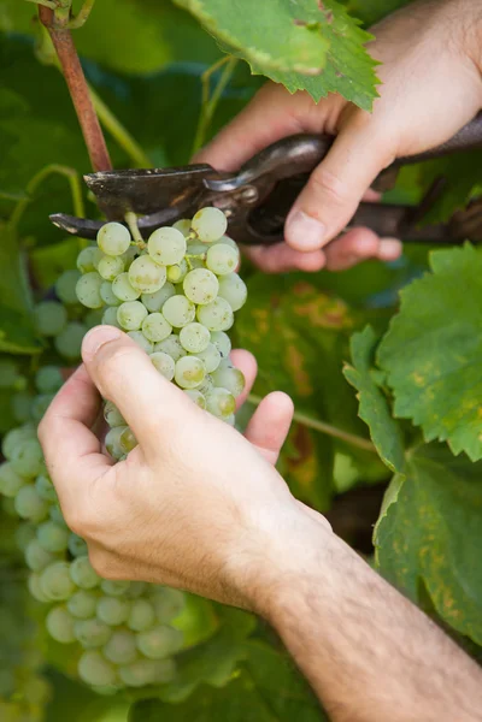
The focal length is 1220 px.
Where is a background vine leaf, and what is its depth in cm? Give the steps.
Location: (374, 401)
Edge pixels: (354, 333), (395, 471)
Span in the image = sqrt((395 - 354)^2 + (471 - 333)^2) = 144 px
Real span ≈ 8.0 cm
Distance = focal length * real span / span in the image = 1220 * 8.0 / 144 = 67.8 cm
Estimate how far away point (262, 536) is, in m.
0.552
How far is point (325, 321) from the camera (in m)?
0.823
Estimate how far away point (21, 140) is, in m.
0.762
